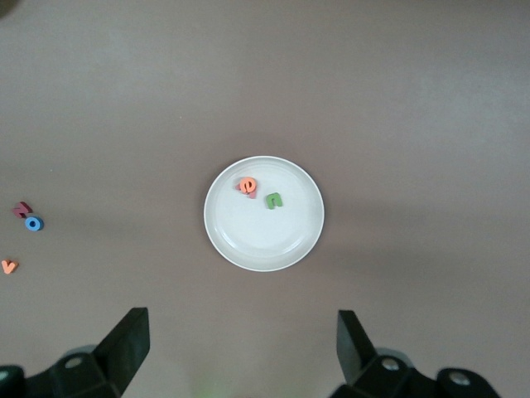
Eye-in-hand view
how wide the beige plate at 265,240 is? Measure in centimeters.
The breadth of the beige plate at 265,240 is about 19.9 cm.

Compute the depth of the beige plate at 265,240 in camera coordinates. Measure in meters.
Along the camera's viewing axis, the beige plate at 265,240 is 0.561 m out.

